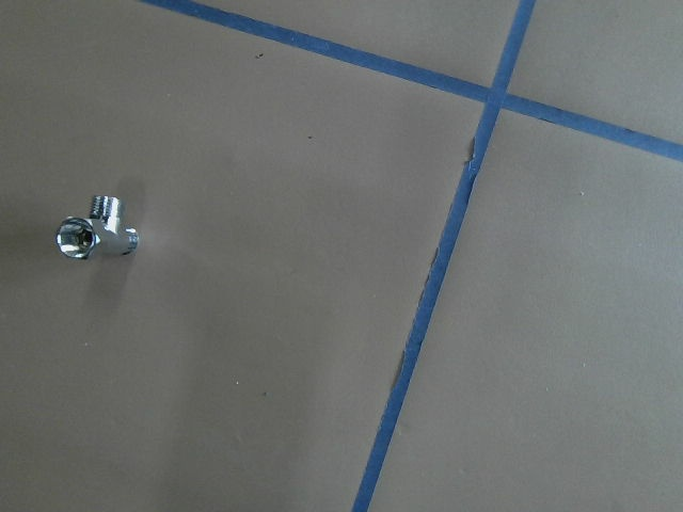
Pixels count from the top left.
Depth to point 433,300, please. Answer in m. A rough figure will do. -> around 0.33 m
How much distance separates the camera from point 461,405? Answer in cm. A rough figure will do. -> around 33 cm
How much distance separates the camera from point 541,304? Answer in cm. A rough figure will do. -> around 33 cm
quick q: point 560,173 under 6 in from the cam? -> nope
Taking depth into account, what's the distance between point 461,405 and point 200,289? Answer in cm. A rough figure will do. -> around 19 cm
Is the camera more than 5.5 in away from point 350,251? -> yep
